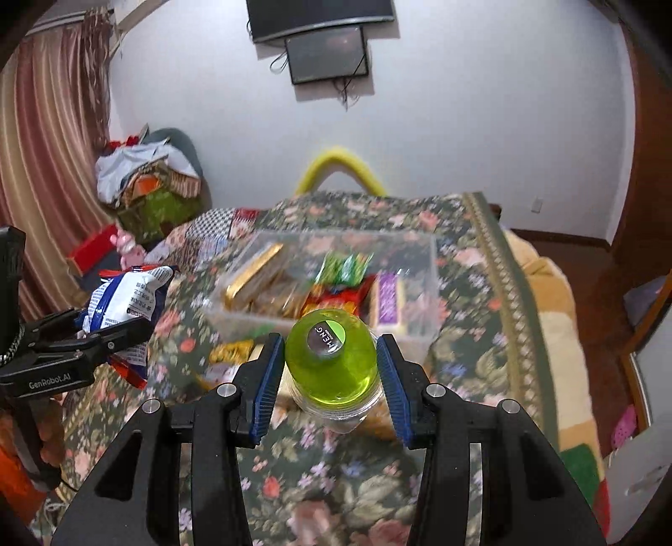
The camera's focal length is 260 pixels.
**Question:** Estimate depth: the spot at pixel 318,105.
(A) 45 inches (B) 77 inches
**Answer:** A

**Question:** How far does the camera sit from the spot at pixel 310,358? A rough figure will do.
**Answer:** 4 inches

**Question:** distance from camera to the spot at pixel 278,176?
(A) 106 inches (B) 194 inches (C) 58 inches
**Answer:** C

